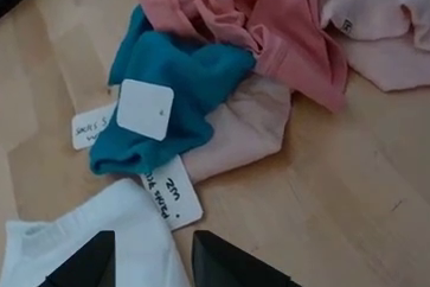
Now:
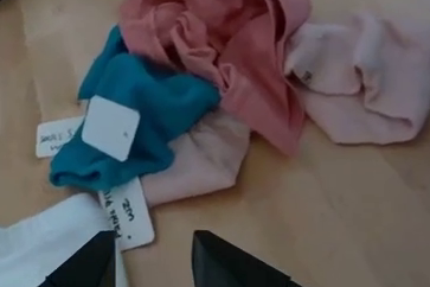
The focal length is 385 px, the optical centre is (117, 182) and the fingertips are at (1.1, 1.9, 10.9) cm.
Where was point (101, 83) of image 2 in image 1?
[130, 66]
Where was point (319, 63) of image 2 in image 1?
[358, 9]
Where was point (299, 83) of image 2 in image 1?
[338, 33]
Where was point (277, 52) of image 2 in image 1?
[311, 5]
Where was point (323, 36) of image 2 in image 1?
out of view
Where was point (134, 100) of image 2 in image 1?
[165, 77]
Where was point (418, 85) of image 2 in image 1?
out of view
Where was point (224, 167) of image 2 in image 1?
[267, 133]
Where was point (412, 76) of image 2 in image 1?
out of view
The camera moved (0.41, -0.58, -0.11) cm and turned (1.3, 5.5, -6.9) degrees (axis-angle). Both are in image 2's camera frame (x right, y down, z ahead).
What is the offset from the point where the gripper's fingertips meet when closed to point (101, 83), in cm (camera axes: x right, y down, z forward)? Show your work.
In image 1: (130, 66)
Lens distortion: small
Corrected for the turn = (130, 66) rotated by (-1.3, -5.5, 6.9) degrees = (106, 76)
Parallax in y = 76 − 83 = -7 px, too small to triangulate
Depth by eye ≈ 28.1 cm
Right of the camera = (x − centre x) × depth / focal length = (101 − 117) × 28.1 / 385 = -1.2 cm
Down from the camera = (y − centre y) × depth / focal length = (83 − 182) × 28.1 / 385 = -7.2 cm
Offset = (right, down, depth) − fingertips = (-1.2, -7.2, 28.1) − (1.1, 1.9, 10.9) = (-2.3, -9.1, 17.2) cm
Between the fingers? no
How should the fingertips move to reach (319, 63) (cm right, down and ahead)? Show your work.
In image 1: (358, 9)
Lens distortion: small
Corrected for the turn = (358, 9) rotated by (-1.3, -5.5, 6.9) degrees = (324, 54)
Parallax in y = 54 − 63 = -9 px, too small to triangulate
Depth by eye ≈ 25.9 cm
Right of the camera = (x − centre x) × depth / focal length = (319 − 117) × 25.9 / 385 = 13.6 cm
Down from the camera = (y − centre y) × depth / focal length = (63 − 182) × 25.9 / 385 = -8.0 cm
Offset = (right, down, depth) − fingertips = (13.6, -8.0, 25.9) − (1.1, 1.9, 10.9) = (12.5, -9.9, 15.0) cm
Between the fingers? no
